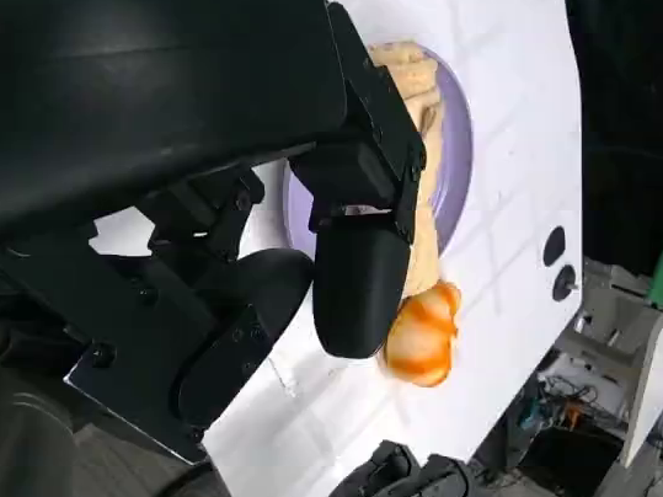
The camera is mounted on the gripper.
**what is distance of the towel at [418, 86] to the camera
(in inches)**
13.0 inches

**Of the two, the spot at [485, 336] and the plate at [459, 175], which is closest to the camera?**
The plate at [459, 175]

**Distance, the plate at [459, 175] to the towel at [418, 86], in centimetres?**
11.2 centimetres

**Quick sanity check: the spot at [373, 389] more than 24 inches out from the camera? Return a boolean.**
False

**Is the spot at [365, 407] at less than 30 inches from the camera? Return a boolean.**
True

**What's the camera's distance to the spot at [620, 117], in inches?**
31.3 inches

